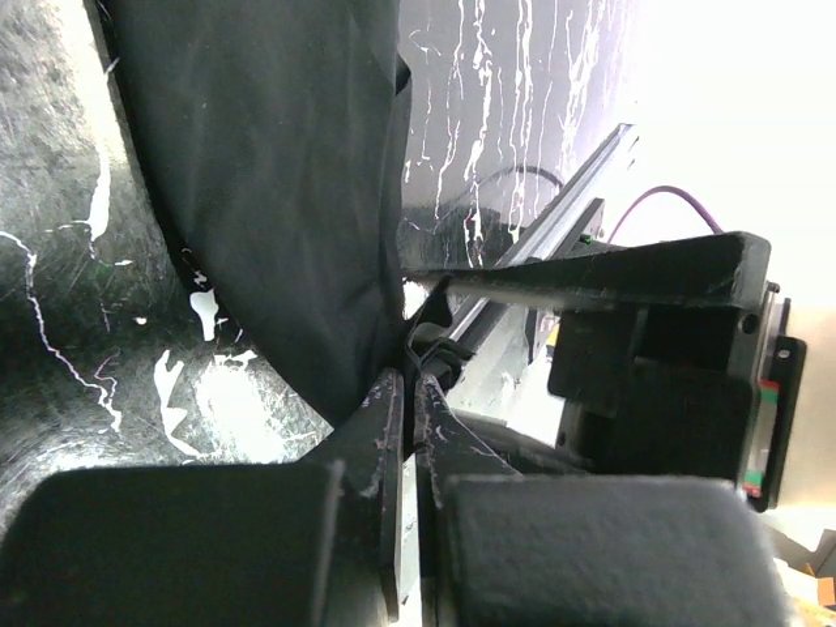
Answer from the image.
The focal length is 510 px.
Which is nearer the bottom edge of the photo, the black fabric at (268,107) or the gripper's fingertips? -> the gripper's fingertips
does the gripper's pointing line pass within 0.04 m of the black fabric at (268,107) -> no
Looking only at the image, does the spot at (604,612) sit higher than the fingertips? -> no
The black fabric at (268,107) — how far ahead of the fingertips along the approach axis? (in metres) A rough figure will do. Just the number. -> 0.04
